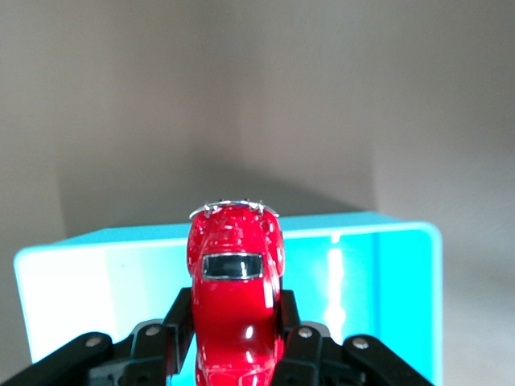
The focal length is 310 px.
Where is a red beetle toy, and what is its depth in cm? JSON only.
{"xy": [235, 239], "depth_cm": 13.3}
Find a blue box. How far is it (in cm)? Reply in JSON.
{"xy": [364, 273], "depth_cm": 32.9}
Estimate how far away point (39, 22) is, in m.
0.310
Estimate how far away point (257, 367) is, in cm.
12.8
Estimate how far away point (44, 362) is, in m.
0.098
